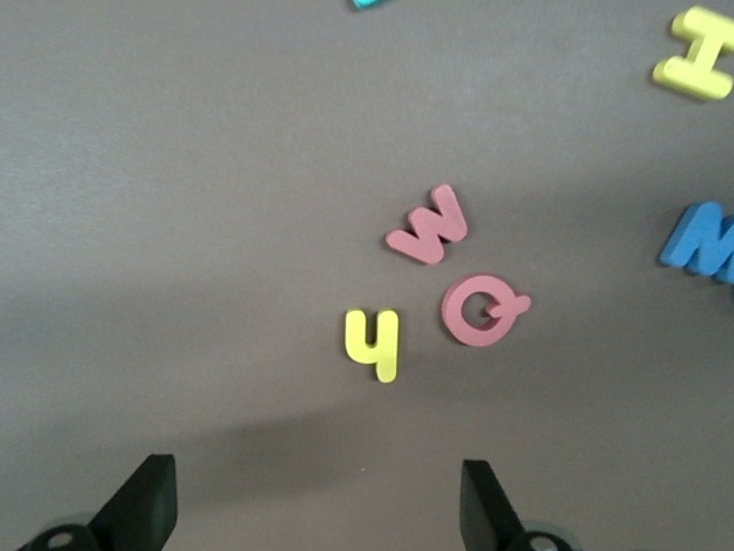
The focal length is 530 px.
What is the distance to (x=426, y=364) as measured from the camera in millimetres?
246

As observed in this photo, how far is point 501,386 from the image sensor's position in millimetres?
251

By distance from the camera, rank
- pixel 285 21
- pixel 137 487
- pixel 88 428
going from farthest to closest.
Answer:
pixel 88 428 > pixel 285 21 > pixel 137 487

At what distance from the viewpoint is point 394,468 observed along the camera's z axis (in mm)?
253

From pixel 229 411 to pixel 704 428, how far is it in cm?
23.5

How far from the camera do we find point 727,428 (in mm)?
266

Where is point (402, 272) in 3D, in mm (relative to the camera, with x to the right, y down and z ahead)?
(16, -1, 238)

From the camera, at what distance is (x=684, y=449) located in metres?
0.266

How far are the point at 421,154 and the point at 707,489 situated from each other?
0.226m

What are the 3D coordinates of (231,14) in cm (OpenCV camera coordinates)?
(-5.5, -10.6, 21.4)

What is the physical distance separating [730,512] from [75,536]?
1.015 ft

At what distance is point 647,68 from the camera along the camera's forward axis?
0.766ft

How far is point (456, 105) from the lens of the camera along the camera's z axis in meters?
0.228

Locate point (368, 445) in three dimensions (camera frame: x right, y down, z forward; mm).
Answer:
(0, 82, 250)

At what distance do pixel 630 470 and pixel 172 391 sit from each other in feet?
0.748

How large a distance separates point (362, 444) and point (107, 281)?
13.8 cm

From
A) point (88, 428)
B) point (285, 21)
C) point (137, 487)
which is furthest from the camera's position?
point (88, 428)

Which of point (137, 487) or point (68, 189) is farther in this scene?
point (68, 189)

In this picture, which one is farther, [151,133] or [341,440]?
[341,440]

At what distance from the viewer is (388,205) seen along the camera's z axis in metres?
0.233

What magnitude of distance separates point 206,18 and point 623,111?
182mm

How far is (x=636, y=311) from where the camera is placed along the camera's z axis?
9.90 inches

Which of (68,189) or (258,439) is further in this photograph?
(258,439)
